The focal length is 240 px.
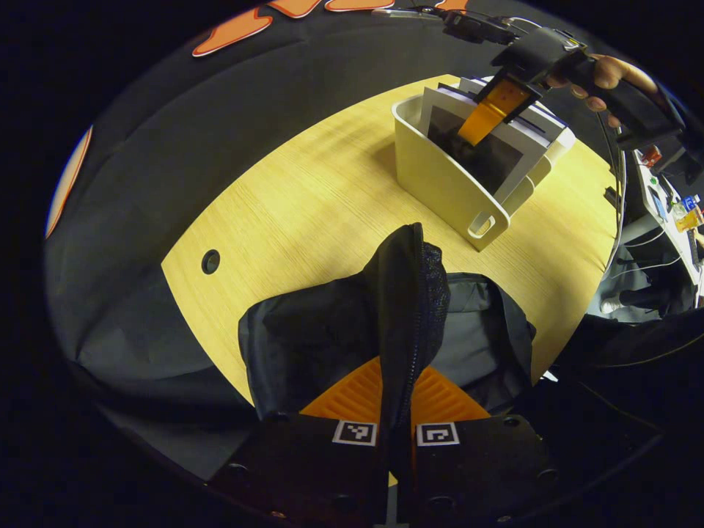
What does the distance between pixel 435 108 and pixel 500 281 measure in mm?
315

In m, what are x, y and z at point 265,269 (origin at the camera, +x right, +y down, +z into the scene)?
(-0.148, 0.010, 0.379)

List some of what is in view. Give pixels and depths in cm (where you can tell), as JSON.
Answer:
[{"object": "wooden table", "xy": [306, 198], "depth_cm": 40.1}, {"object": "cable", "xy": [619, 183]}, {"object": "black schoolbag", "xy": [337, 330], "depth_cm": 31.2}, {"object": "cluttered desk", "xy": [681, 212]}, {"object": "cream bookshelf", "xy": [450, 183], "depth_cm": 26.2}]

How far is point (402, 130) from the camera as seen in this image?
24.1cm

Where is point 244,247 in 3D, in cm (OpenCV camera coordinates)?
(-19.6, -3.4, 39.3)

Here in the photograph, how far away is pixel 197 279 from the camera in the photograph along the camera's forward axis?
39.3 centimetres

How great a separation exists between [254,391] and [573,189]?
2.660 ft

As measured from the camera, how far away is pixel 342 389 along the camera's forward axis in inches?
3.87

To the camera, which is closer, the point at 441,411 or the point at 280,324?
the point at 441,411

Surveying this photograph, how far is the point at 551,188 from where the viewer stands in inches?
14.27

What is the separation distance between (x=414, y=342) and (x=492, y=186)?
0.262 m

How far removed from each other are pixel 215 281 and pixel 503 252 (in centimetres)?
52.2

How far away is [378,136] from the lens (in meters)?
0.418

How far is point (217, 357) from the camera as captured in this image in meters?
0.353

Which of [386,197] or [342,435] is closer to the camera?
[342,435]

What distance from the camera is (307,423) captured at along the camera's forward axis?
67 mm

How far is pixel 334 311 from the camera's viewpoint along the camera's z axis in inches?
12.63

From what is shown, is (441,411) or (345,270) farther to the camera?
(345,270)
